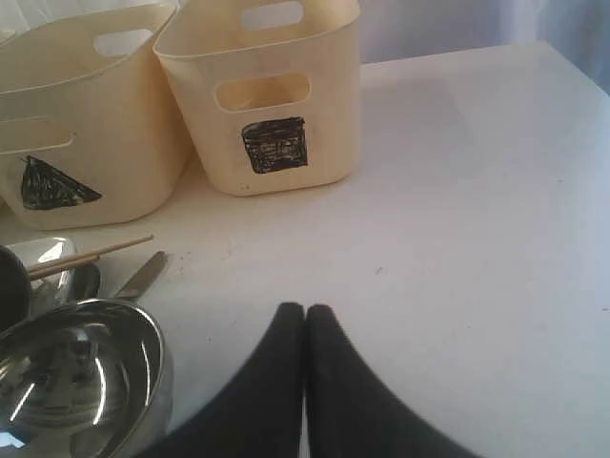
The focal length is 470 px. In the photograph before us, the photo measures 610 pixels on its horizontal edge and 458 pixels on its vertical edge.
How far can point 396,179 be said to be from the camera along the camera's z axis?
0.46 m

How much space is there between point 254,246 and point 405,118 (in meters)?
0.26

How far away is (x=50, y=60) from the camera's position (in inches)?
21.60

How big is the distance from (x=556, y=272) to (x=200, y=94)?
303mm

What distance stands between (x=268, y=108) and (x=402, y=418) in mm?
349

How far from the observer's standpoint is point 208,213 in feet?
1.53

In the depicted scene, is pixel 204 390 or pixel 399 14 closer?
pixel 204 390

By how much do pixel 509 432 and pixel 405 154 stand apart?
11.61 inches

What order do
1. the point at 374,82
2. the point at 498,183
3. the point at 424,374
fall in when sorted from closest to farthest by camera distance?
1. the point at 424,374
2. the point at 498,183
3. the point at 374,82

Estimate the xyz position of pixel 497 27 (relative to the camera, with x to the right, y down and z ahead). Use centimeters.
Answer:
(27.7, -25.8, 68.1)

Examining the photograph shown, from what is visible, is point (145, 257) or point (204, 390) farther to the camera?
point (145, 257)

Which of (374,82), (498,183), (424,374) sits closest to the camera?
(424,374)

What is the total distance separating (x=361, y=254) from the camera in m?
0.38

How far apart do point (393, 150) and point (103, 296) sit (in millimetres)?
313

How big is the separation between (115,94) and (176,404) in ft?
0.80

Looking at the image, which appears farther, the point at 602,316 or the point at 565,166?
the point at 565,166

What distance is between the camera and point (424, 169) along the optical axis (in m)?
0.46

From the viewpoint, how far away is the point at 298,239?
40.8cm

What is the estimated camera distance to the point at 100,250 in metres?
0.42

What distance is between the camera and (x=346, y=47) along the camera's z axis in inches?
14.50

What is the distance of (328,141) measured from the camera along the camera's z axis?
42.9cm

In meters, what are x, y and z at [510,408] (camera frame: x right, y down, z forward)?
(0.114, 0.111, 0.261)

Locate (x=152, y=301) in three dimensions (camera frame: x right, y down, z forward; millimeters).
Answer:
(-121, 76, 379)
